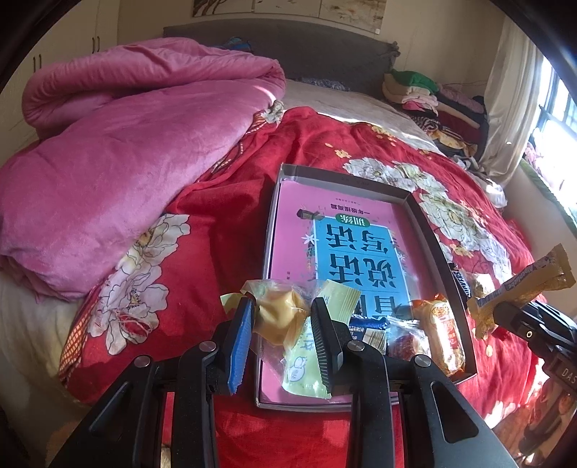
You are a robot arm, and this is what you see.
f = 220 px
How far into the scene is the rolled pink quilt at column 108, row 151, counting from the camera (cm)? Return JSON.
=> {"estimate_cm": 17.8}
Does the camera see the red floral bedspread at column 224, row 202 from a shorter distance than the orange snack packet at column 442, row 331? Return JSON.
=> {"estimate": false}
Which is further into the scene, point column 141, row 167 or the shallow grey box at column 428, row 243? Return JSON.
=> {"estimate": "shallow grey box at column 428, row 243"}
What is the depth value of point column 108, row 259 (cm)? Return JSON.
=> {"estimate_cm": 19.1}
In this image, is point column 226, row 284 over 9 cm away from the camera? Return JSON.
=> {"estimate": true}
